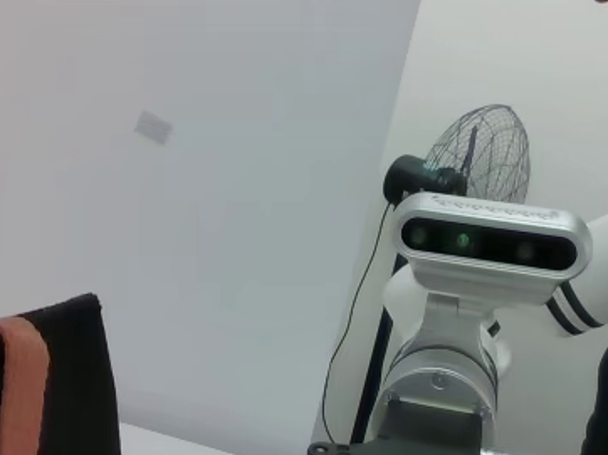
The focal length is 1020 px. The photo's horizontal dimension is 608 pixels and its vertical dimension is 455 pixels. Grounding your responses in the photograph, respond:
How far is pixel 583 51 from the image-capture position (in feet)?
8.945

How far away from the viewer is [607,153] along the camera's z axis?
2.730m

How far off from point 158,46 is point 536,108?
198.6cm

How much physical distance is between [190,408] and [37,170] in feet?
0.840

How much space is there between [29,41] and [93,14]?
62 millimetres

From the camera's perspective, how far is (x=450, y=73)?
2.757 meters

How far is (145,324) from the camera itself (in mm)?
920

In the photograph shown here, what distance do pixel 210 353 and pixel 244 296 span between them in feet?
0.200

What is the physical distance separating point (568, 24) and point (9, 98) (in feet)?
6.829

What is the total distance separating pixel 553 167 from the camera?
2.744 metres

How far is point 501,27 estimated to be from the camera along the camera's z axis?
2.732m

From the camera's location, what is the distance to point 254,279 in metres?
0.915

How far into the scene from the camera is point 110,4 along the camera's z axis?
0.901 meters

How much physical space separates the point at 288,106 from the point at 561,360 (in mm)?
1977

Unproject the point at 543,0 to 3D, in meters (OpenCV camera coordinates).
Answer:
(0.614, -0.582, 2.721)

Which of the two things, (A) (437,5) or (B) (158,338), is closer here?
(B) (158,338)

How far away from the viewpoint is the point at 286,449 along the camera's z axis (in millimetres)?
919

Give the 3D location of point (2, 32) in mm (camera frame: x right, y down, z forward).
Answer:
(-266, -172, 909)

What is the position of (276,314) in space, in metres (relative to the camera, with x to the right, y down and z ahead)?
(-0.025, 0.079, 0.916)

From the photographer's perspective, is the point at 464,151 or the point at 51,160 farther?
the point at 464,151
